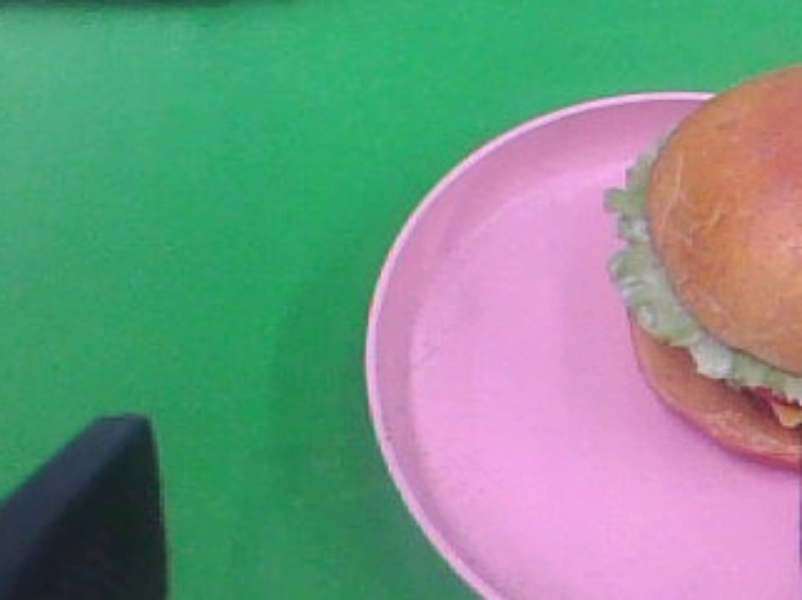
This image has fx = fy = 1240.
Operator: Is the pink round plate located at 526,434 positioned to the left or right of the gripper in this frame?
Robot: right
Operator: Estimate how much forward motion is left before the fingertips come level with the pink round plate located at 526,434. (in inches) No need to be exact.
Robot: 9 in
